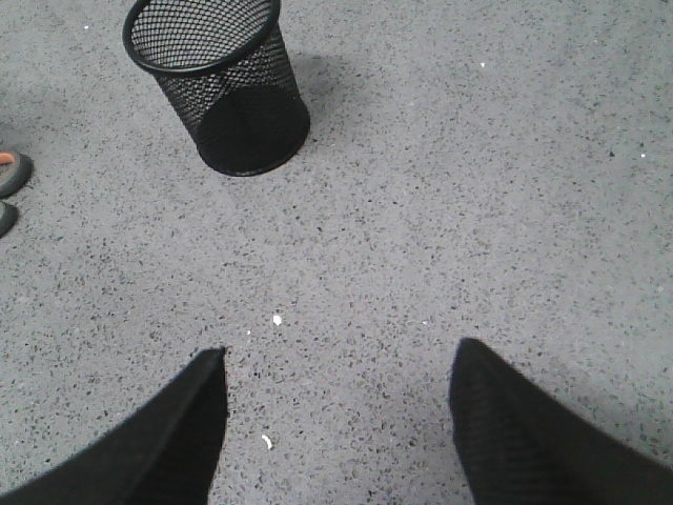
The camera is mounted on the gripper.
What distance is the surface at <645, 314> from the camera at, in metres?
Answer: 0.263 metres
Checking: how far is the surface at <373, 248> from the surface at <496, 460>, in metres?
Answer: 0.219 metres
Does the gap between the lens and the surface at <496, 460> exceed 0.047 metres?
Answer: yes
